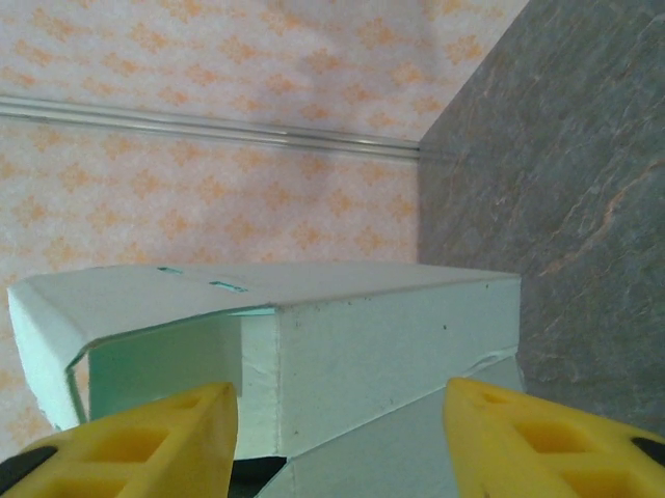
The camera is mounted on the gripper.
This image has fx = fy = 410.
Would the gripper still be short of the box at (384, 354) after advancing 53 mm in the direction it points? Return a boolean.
False
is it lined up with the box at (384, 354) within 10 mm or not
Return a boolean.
False
